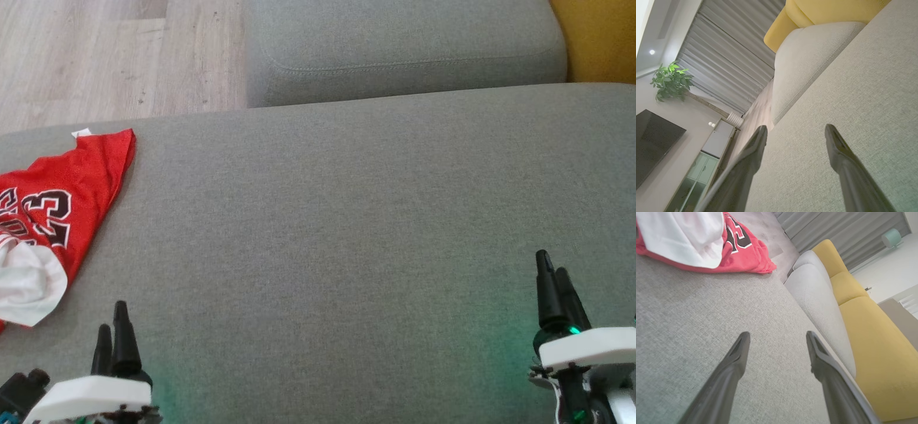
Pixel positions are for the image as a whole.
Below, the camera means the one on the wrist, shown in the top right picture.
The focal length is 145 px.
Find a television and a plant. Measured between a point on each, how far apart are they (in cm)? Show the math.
Television: pixel (638, 147), depth ≈ 191.0 cm
Plant: pixel (671, 81), depth ≈ 275.8 cm
Offset across the image ≈ 114.6 cm
Depth offset = 275.8 − 191.0 = 84.8 cm
Straight-line distance = √(offset across the image² + depth offset²) = √(114.6² + 84.8²) = 142.6 cm
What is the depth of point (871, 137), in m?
0.169
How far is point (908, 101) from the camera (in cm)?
15.8
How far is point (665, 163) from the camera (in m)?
2.056
